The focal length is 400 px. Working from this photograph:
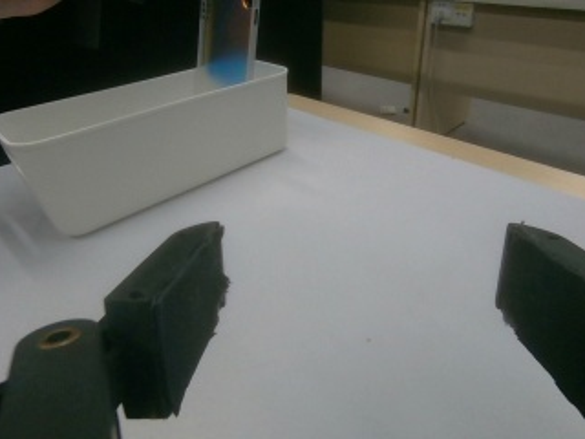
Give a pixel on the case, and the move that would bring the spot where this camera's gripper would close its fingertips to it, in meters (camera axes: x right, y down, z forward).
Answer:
[229, 35], offset (-0.085, -0.205, 0.323)

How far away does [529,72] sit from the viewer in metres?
1.415

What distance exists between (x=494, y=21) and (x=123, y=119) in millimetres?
1541

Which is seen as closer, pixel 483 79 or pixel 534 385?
pixel 534 385

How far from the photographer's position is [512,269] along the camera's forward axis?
0.087 metres

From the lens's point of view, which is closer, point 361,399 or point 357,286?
point 361,399

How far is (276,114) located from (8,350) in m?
0.321

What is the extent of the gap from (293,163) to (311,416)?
297 millimetres

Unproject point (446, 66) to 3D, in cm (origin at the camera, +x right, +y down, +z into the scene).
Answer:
(64.9, -64.2, 161.6)

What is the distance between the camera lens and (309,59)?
1435 mm

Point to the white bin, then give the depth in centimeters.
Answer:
(148, 147), 36.9 centimeters

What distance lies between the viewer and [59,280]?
322mm

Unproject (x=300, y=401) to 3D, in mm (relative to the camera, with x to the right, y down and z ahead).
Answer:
(5, 103, 226)

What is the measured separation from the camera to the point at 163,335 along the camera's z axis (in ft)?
0.221

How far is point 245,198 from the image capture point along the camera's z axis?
0.404 m

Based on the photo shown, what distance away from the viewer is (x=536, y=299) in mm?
79

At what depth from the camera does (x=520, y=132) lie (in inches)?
79.24

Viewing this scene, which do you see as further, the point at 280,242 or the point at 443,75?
the point at 443,75

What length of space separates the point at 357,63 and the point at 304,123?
146.1 cm
